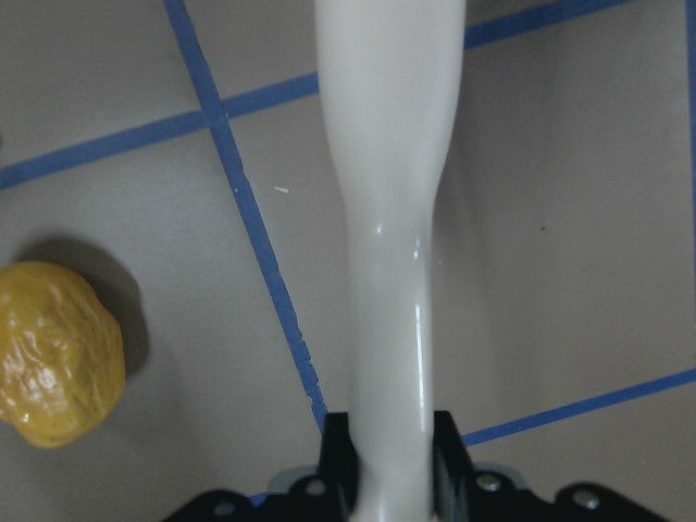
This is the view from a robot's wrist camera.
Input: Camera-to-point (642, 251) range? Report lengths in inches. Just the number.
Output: 11.5
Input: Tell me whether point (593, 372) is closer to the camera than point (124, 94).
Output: no
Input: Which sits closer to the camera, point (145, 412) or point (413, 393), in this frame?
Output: point (413, 393)
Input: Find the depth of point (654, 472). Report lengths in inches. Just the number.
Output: 13.8
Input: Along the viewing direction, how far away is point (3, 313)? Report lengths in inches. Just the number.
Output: 9.0
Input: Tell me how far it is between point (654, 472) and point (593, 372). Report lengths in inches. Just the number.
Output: 4.1
